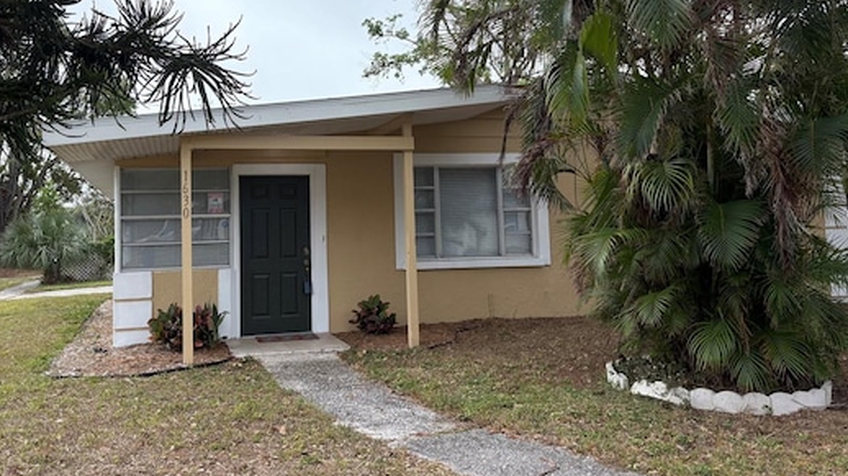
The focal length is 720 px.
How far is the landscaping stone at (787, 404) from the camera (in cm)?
531.4
